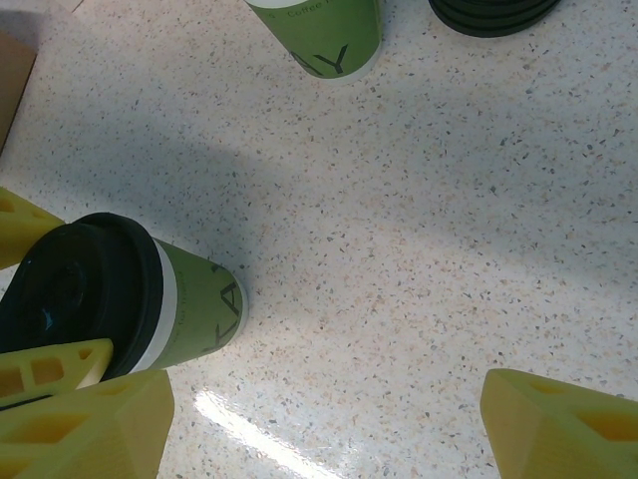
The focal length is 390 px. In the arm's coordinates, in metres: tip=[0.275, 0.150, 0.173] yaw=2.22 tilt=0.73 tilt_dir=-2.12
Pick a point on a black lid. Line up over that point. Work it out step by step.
Black lid: at (87, 283)
Going straight down, the gripper lands at: (406, 351)
Offset right in the image ≈ -0.124 m
Offset up in the image ≈ 0.034 m
Image right, in the arm's axes = (cos(yaw), sin(yaw)) = (cos(2.22), sin(2.22)) = (-0.605, 0.797)
Image up, in the arm's axes = (-sin(yaw), cos(yaw)) = (-0.797, -0.605)
Move = offset right · image right + offset up · image up = -0.124 · (-0.605, 0.797) + 0.034 · (-0.797, -0.605) = (0.048, -0.119) m
New position = tip + move = (0.275, 0.150) + (0.048, -0.119) = (0.323, 0.031) m
Distance to move = √(0.048² + (-0.119)²) = 0.128 m
Lined up already (within 0.02 m)? 0.128 ≥ 0.02, so no
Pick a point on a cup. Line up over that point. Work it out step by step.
Cup: at (331, 37)
Going straight down, the gripper lands at: (406, 351)
Offset right in the image ≈ -0.027 m
Offset up in the image ≈ 0.185 m
Image right, in the arm's axes = (cos(yaw), sin(yaw)) = (cos(2.22), sin(2.22)) = (-0.605, 0.797)
Image up, in the arm's axes = (-sin(yaw), cos(yaw)) = (-0.797, -0.605)
Move = offset right · image right + offset up · image up = -0.027 · (-0.605, 0.797) + 0.185 · (-0.797, -0.605) = (-0.131, -0.133) m
New position = tip + move = (0.275, 0.150) + (-0.131, -0.133) = (0.144, 0.017) m
Distance to move = √((-0.131)² + (-0.133)²) = 0.187 m
Lined up already (within 0.02 m)? 0.187 ≥ 0.02, so no
